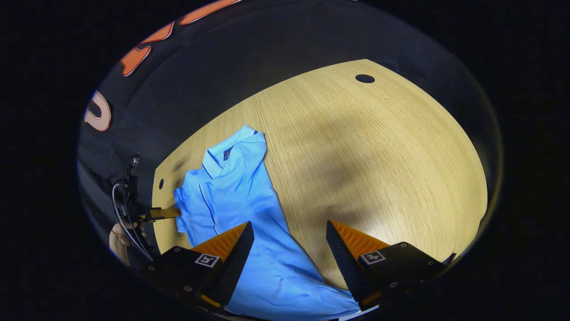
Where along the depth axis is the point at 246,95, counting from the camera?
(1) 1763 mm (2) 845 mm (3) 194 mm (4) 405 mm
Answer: 4
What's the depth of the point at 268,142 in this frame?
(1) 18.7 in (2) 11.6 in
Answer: 2
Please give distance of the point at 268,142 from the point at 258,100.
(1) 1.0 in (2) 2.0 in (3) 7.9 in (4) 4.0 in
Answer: 3
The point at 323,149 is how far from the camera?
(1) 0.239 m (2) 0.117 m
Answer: 1
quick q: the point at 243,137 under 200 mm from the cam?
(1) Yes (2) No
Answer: 2
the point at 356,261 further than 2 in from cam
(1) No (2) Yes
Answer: 2
